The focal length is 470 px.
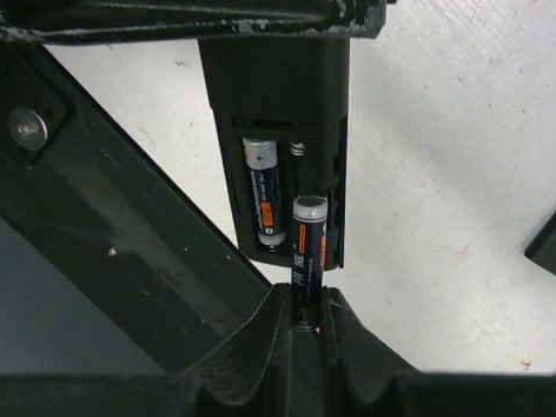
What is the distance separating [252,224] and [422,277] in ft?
0.652

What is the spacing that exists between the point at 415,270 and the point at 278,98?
0.750 ft

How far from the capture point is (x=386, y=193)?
1.004ft

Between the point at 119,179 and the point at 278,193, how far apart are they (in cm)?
24.1

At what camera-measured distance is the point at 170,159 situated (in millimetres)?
340

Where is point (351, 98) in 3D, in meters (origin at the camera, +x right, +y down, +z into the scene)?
(0.047, -0.069, 0.293)

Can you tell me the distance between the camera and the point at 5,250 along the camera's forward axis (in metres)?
0.407

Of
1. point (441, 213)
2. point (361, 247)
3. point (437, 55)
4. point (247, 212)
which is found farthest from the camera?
point (361, 247)

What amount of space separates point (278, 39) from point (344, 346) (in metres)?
0.072

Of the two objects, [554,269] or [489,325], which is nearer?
[554,269]

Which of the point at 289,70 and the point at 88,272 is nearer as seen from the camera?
the point at 289,70

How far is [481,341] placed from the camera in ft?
1.054

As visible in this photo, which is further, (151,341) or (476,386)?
(151,341)

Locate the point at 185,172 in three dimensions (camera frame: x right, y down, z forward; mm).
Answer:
(-66, -25, 341)

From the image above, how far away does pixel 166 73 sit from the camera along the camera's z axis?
0.321 metres

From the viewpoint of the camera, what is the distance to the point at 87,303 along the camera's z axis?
403 millimetres

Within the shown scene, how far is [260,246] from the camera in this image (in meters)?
0.164

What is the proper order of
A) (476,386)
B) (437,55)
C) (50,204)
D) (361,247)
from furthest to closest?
(50,204), (361,247), (437,55), (476,386)

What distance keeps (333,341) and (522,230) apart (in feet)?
0.811

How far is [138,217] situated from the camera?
1.187 ft

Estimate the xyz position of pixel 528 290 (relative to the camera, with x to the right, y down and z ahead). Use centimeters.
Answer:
(17.1, 5.6, 30.1)

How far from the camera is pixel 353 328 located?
100 millimetres

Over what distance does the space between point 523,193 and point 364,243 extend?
4.25 inches
